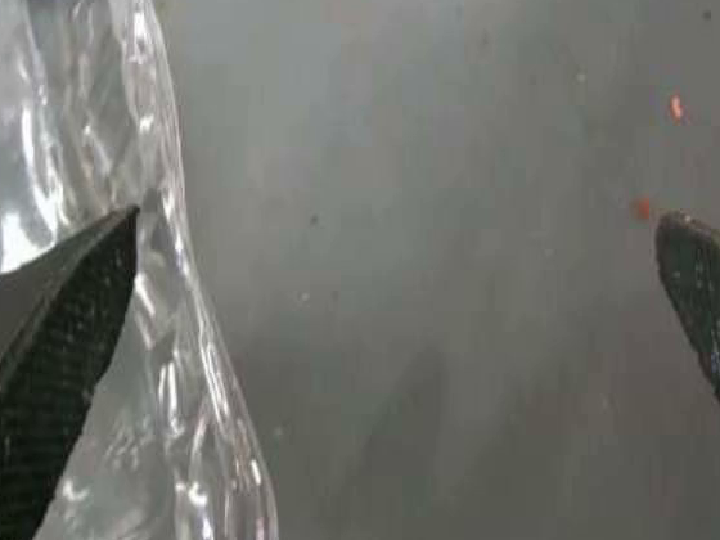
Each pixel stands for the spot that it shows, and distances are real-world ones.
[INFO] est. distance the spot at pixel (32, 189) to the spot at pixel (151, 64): 40mm
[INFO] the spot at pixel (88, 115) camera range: 163mm
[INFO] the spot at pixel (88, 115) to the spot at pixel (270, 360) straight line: 69mm
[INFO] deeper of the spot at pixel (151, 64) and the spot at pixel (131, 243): The spot at pixel (151, 64)
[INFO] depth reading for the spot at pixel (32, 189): 155mm
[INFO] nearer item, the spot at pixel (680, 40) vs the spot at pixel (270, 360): The spot at pixel (270, 360)
